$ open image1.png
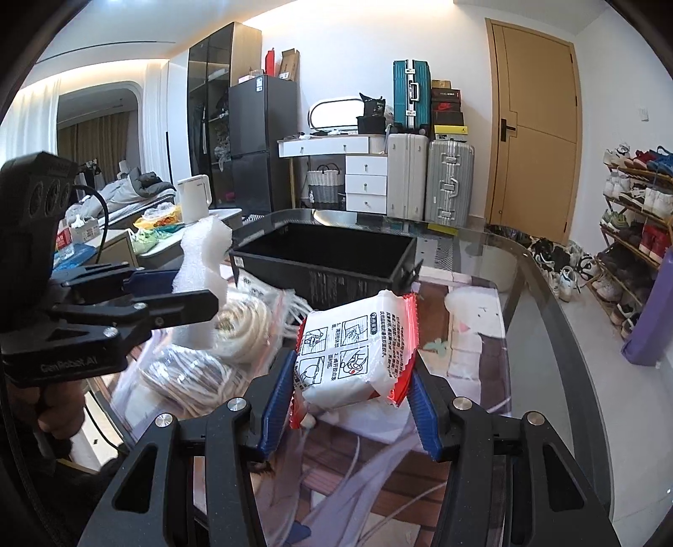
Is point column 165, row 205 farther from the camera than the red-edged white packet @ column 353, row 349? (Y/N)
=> Y
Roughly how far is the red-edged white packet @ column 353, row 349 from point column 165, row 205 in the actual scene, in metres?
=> 1.48 m
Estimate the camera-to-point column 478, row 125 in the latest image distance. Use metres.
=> 1.71 m
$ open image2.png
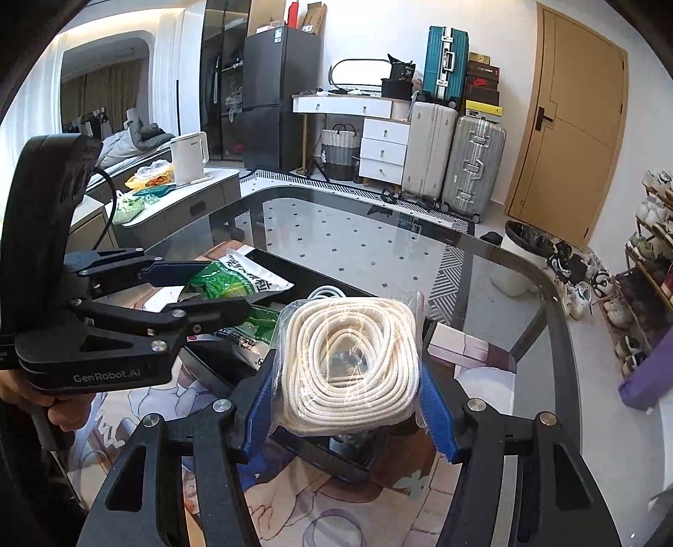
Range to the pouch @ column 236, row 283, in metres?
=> 0.16 m
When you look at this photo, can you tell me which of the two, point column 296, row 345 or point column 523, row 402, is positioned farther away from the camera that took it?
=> point column 523, row 402
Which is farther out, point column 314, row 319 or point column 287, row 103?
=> point column 287, row 103
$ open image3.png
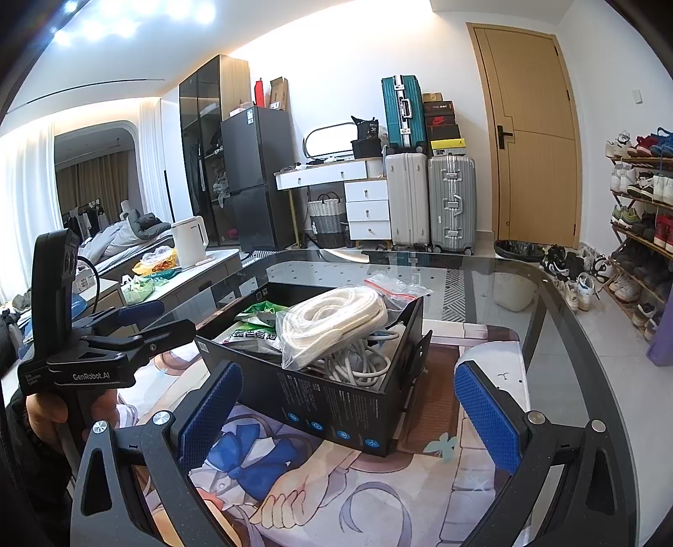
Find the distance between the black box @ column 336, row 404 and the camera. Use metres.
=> 0.15 m
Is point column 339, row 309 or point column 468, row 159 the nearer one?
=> point column 339, row 309
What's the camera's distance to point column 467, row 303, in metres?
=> 0.35 m
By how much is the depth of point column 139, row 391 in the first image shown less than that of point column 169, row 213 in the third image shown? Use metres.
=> 2.59 m
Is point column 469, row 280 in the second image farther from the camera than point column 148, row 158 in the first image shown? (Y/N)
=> N
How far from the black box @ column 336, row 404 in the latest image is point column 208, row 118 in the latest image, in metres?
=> 3.12 m
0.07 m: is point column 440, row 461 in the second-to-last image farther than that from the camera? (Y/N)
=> Y
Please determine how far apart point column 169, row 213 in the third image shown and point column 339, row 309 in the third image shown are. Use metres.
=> 3.70 m
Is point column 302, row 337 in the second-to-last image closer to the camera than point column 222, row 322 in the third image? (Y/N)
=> Y
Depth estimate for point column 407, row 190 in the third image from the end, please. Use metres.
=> 1.83 m
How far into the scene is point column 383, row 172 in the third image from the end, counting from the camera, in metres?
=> 1.84 m
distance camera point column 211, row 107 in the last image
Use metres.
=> 1.97 m
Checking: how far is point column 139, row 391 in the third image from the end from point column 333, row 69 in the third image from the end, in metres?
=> 2.77 m
